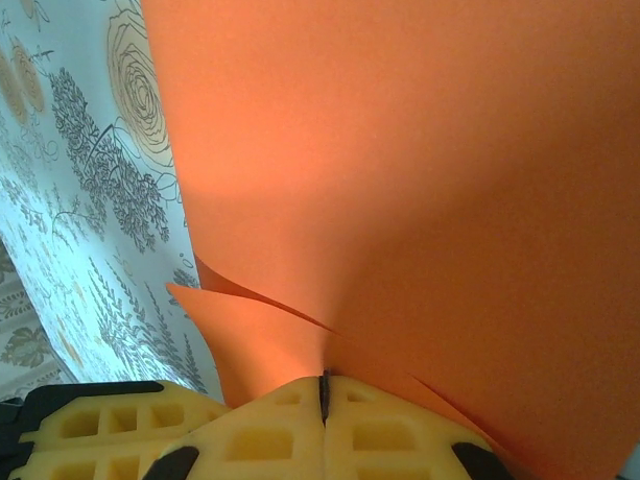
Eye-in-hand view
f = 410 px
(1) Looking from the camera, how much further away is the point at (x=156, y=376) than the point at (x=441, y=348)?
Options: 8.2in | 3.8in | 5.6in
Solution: 5.6in
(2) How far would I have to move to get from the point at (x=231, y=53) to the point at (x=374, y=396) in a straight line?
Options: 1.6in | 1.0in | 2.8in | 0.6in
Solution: 2.8in
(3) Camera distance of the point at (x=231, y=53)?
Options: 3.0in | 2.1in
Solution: 3.0in
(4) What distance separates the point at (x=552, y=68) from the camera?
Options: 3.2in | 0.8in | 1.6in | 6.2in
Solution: 1.6in
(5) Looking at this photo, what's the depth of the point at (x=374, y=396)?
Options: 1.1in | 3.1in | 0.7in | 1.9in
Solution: 3.1in
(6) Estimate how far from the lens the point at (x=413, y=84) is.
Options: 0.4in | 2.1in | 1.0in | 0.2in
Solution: 2.1in
